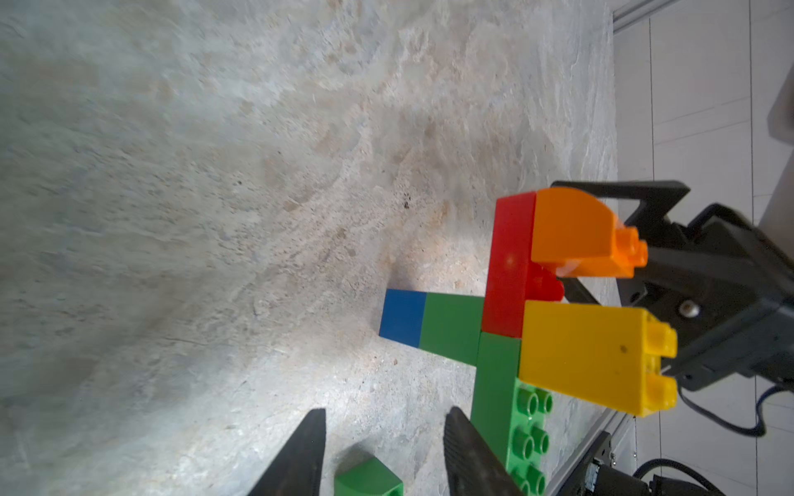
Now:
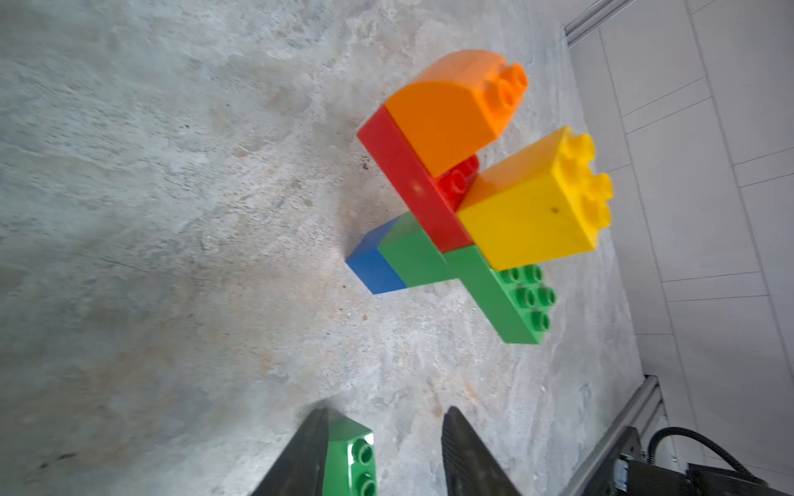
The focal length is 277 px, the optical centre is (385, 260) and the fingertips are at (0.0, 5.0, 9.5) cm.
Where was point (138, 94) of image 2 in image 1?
[192, 151]
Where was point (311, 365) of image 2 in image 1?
[347, 414]
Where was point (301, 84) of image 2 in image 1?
[351, 118]
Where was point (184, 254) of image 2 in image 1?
[238, 322]
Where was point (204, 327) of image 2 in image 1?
[256, 392]
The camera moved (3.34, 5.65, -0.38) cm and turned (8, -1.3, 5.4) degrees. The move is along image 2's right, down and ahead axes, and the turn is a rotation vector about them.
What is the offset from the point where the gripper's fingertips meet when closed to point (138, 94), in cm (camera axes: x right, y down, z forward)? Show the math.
In image 1: (192, 151)
Lens distortion: small
Corrected for the turn = (192, 151) rotated by (-8, 1.3, -5.4) degrees = (201, 212)
Shift in y = 212 - 94 = 118 px
Pixels from centre = 212 - 260 = -48 px
Depth = (focal length * move down - pixels from centre * move ahead) / shift = (277 * 5.65 - (-48) * (-0.38)) / 118 = (1565.05 - 18.24) / 118 = 1546.81 / 118 = 13.1 cm
Right of the camera: about -11.6 cm
Down from the camera: about -7.4 cm
From the fingertips = (right, down, depth) - fingertips = (-11.6, -7.4, 13.1) - (0.0, 5.0, 9.5) = (-11.6, -12.4, 3.6) cm
Is that point where the fingertips would close? no
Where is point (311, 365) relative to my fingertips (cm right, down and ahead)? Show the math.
In image 1: (347, 414)
Lens distortion: small
Corrected for the turn = (347, 414) rotated by (-8, 1.3, -5.4) degrees = (368, 472)
Shift in y = 472 - 365 = 107 px
Pixels from centre = 472 - 260 = 212 px
Depth = (focal length * move down - pixels from centre * move ahead) / shift = (277 * 5.65 - 212 * (-0.38)) / 107 = (1565.05 - (-80.56)) / 107 = 1645.61 / 107 = 15.4 cm
Right of the camera: about -4.1 cm
Down from the camera: about 5.5 cm
From the fingertips = (right, down, depth) - fingertips = (-4.1, 5.5, 15.4) - (0.0, 5.0, 9.5) = (-4.1, 0.5, 5.9) cm
Is that point where the fingertips would close? no
